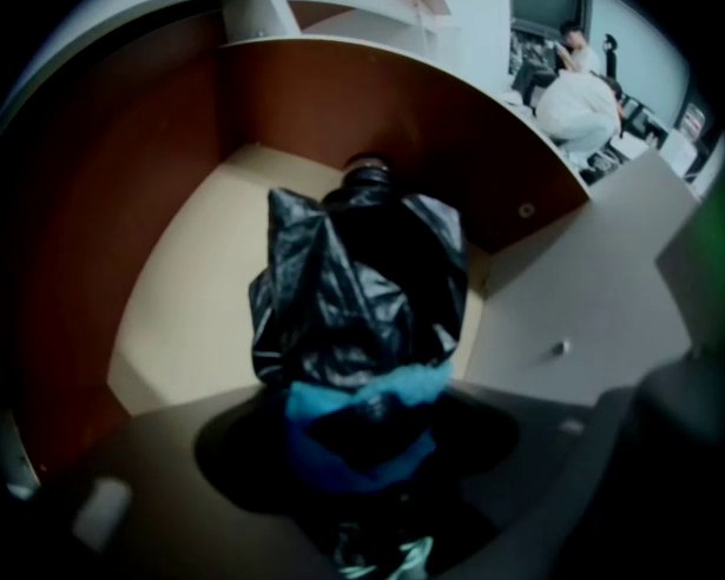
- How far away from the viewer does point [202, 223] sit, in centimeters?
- 10.4cm, roughly.
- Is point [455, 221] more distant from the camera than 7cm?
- Yes
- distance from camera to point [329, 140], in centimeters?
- Roughly 11.2cm from the viewpoint.
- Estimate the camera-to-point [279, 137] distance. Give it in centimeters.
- Point [279, 137] sits about 11.8cm away.
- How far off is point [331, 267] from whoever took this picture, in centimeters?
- The camera is 7.3cm from point [331, 267].
